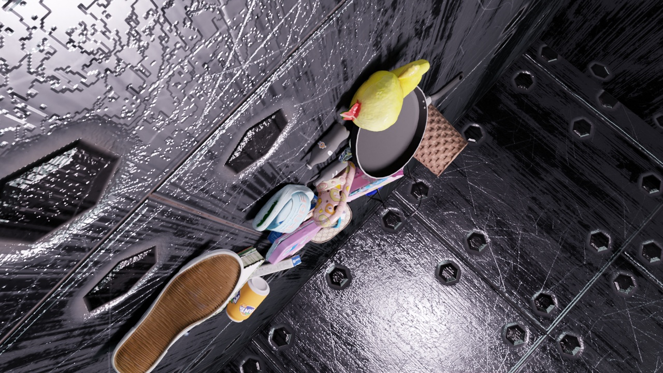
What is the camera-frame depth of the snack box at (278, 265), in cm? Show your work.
Edge pixels: (250, 275), (301, 260)
Real size across the line of sight ≈ 14.7 cm
Apparent size = sqrt((301 - 250)^2 + (275 - 260)^2) = 53 px
Focal length ≈ 480 px
Distance = focal length * real size / apparent size = 480 * 14.7 / 53 = 133.1 cm
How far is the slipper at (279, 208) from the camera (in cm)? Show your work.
Edge pixels: (258, 231), (304, 185)
Real size across the line of sight ≈ 14.2 cm
Apparent size = sqrt((304 - 258)^2 + (231 - 185)^2) = 65 px
Distance = focal length * real size / apparent size = 480 * 14.2 / 65 = 104.9 cm
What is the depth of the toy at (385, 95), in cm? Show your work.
Edge pixels: (420, 59), (370, 131)
Real size across the line of sight ≈ 16.7 cm
Apparent size = sqrt((420 - 370)^2 + (131 - 59)^2) = 88 px
Distance = focal length * real size / apparent size = 480 * 16.7 / 88 = 91.1 cm
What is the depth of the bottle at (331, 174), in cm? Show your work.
Edge pixels: (313, 185), (345, 161)
Real size across the line of sight ≈ 9.8 cm
Apparent size = sqrt((345 - 313)^2 + (185 - 161)^2) = 40 px
Distance = focal length * real size / apparent size = 480 * 9.8 / 40 = 117.6 cm
